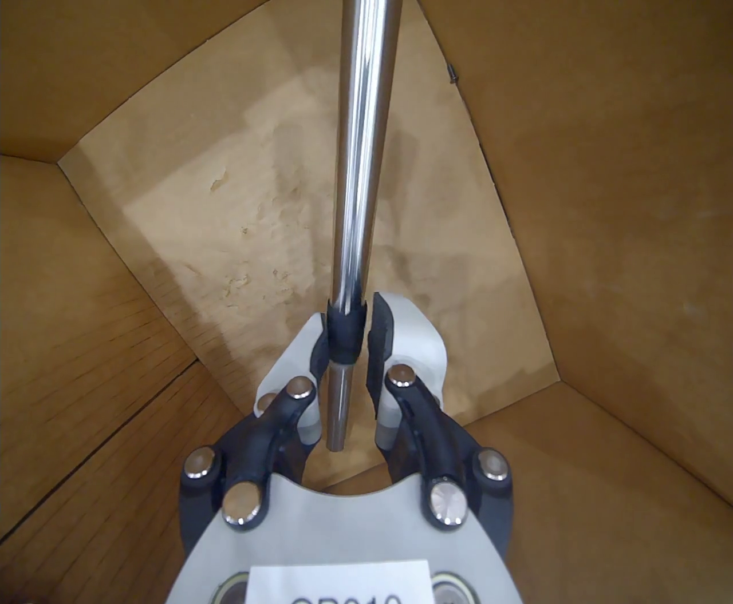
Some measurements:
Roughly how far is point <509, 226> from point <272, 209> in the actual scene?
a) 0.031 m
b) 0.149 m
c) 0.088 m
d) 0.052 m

b

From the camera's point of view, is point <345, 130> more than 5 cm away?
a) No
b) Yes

b

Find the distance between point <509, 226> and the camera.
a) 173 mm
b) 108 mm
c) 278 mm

a

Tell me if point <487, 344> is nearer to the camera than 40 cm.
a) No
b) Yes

b

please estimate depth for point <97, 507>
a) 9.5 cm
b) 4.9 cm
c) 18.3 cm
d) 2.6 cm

a

